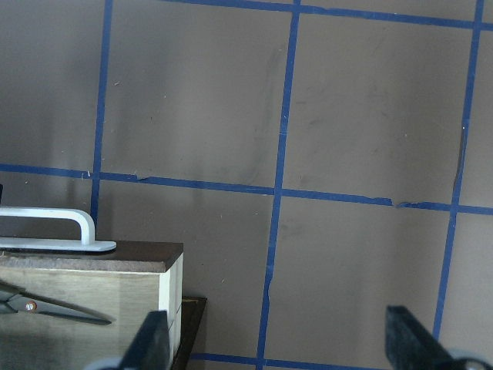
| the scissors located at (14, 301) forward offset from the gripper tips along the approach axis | 19.2 centimeters |
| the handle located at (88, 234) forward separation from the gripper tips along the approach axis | 20.1 centimeters |
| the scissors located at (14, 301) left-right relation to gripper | Left |
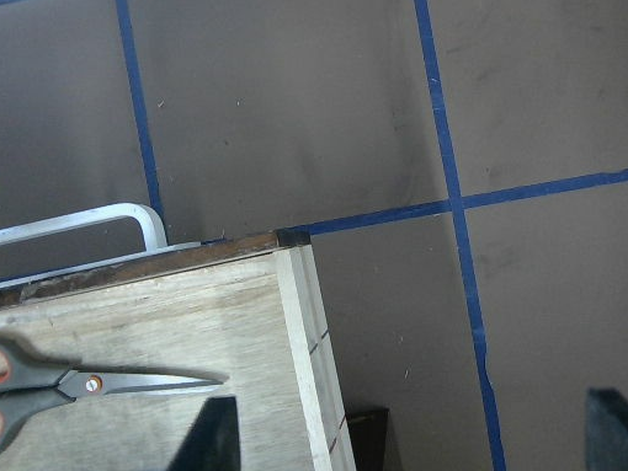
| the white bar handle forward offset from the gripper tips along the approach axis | 16.3 centimeters |
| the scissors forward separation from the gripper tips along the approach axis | 18.7 centimeters |
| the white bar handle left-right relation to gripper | Left |
